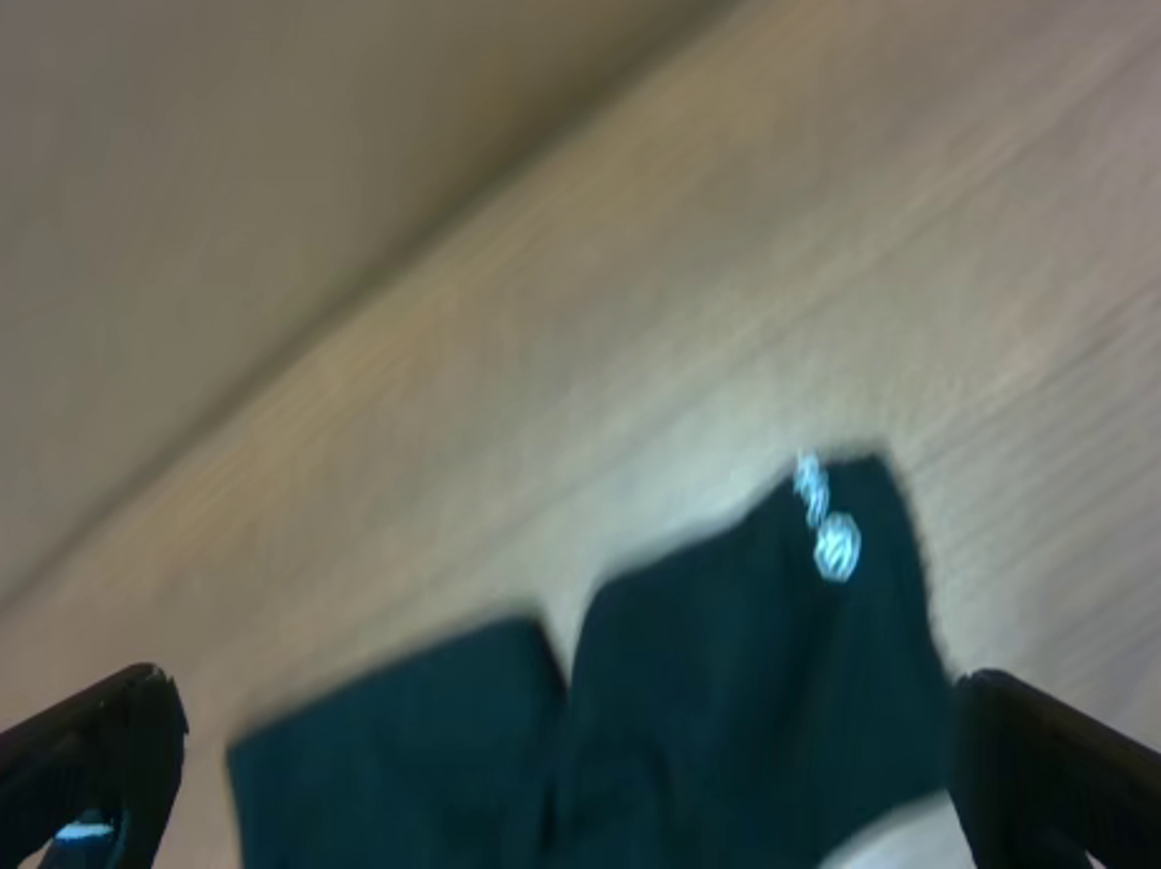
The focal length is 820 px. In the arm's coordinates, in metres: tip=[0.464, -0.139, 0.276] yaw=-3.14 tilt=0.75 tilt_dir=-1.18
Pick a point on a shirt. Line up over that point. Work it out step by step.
Shirt: at (744, 704)
Where the gripper would land: (779, 652)
Error right in the image ≈ -0.016 m
Error up in the image ≈ -0.021 m
Image right, in the arm's axes = (cos(yaw), sin(yaw)) = (cos(-3.14), sin(-3.14)) = (-1.000, -0.002)
Image up, in the arm's axes = (-sin(yaw), cos(yaw)) = (0.002, -1.000)
Move = error right * image right + error up * image up = -0.016 * (-1.000, -0.002) + (-0.021) * (0.002, -1.000) = (0.016, 0.021) m
Target = tip + move = (0.464, -0.139) + (0.016, 0.021) = (0.480, -0.118) m
Distance to move = sqrt(0.016^2 + 0.021^2) = 0.026 m
Already lined up (within 0.02 m)? 0.026 >= 0.02, so no
